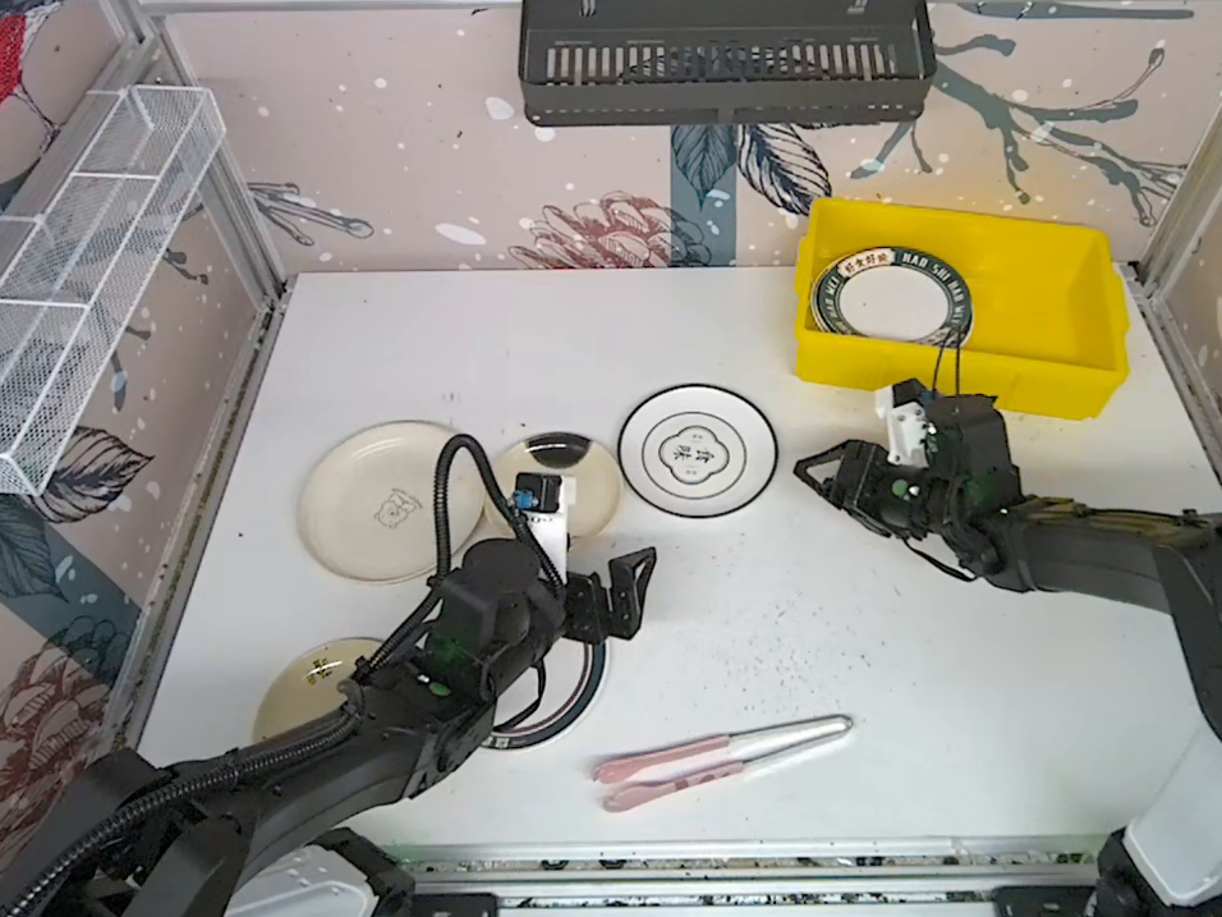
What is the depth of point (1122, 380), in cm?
102.5
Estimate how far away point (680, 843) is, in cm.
80.6
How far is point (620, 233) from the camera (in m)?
1.25
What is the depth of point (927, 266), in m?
1.19
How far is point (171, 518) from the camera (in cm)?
106.6
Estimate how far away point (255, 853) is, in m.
0.48
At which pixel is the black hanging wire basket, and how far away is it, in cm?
(716, 64), 108.5 cm
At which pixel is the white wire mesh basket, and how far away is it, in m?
(148, 142), 0.947 m
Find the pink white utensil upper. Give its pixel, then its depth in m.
(610, 766), 0.819 m
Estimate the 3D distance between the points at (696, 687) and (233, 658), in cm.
45.1
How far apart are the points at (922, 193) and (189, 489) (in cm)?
97.6
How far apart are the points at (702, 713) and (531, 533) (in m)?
0.28
